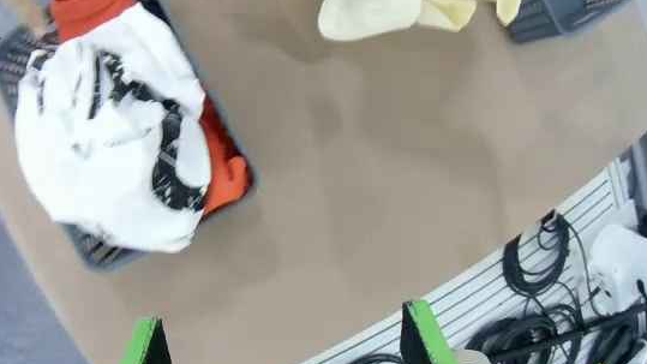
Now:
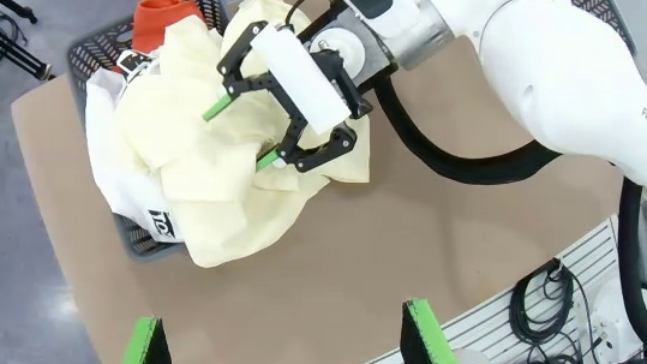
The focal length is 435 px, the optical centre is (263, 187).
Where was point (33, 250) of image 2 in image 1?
hidden
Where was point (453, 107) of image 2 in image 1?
[429, 58]
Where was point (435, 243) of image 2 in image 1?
[416, 210]
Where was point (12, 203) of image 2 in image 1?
out of view
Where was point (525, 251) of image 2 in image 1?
[515, 210]
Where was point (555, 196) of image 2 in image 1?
[546, 148]
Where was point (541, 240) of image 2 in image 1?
[533, 197]
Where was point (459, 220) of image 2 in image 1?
[441, 183]
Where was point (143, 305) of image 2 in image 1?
[116, 302]
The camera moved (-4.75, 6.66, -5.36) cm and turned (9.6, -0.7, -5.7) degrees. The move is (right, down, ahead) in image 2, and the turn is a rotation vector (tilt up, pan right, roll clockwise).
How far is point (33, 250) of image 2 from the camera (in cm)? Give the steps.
Same point in image 1: hidden, so can't triangulate
Depth by eye ≈ 146.9 cm
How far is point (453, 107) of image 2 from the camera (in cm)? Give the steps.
Same point in image 1: (429, 58)
Lens distortion: too large to triangulate
Depth by eye ≈ 64.0 cm
